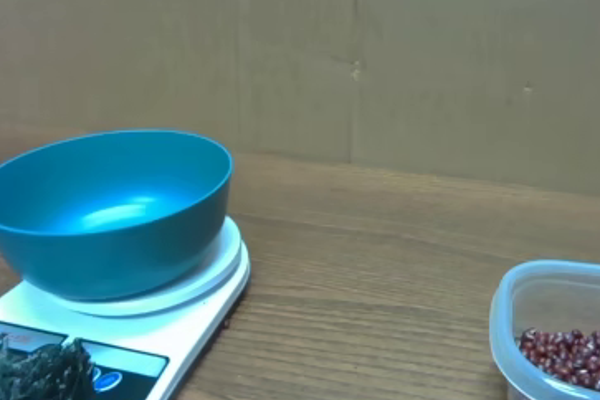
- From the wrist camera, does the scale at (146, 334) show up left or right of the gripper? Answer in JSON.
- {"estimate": "left"}
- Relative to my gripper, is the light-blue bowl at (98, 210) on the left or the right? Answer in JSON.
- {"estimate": "left"}
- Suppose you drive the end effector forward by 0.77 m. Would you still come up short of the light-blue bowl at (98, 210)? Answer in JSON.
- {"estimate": false}
